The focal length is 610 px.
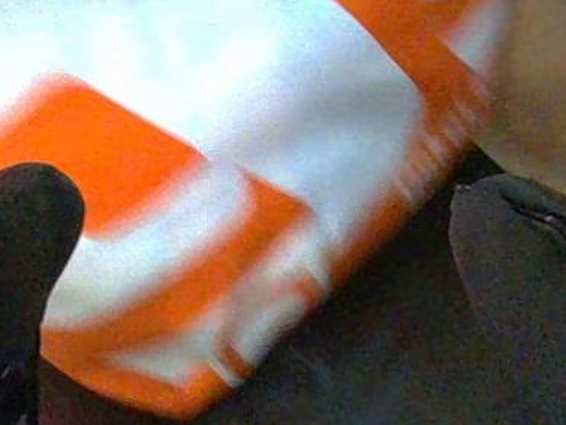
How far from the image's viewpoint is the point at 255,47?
8.56 inches

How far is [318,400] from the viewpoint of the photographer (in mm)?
325

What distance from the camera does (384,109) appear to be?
0.921 feet

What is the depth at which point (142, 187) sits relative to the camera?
223 mm

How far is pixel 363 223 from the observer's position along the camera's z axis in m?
0.315

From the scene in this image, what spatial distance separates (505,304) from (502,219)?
0.039ft

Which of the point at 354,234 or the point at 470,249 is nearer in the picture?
the point at 470,249

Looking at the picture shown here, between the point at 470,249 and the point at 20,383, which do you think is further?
the point at 470,249

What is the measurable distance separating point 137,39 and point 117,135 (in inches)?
1.36

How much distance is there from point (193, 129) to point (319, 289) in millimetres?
129

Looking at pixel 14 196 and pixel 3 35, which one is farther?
pixel 3 35

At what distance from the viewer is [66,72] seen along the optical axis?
186 millimetres

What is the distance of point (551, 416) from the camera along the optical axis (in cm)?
8.0

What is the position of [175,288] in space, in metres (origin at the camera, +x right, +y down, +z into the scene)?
(-0.046, 0.032, 0.261)

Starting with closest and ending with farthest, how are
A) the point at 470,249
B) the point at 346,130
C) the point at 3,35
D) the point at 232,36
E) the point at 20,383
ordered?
the point at 20,383 → the point at 470,249 → the point at 3,35 → the point at 232,36 → the point at 346,130

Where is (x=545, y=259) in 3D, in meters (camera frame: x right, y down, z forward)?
(0.032, 0.006, 0.081)

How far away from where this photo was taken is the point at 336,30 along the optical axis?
0.235 metres

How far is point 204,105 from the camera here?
218mm

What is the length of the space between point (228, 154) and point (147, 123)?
0.123 ft

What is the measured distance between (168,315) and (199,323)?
0.018 metres

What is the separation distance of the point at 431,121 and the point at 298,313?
0.386ft

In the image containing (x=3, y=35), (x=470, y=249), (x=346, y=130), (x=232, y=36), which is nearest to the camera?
(x=470, y=249)

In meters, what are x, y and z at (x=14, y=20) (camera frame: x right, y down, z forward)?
(-0.080, -0.057, 0.170)
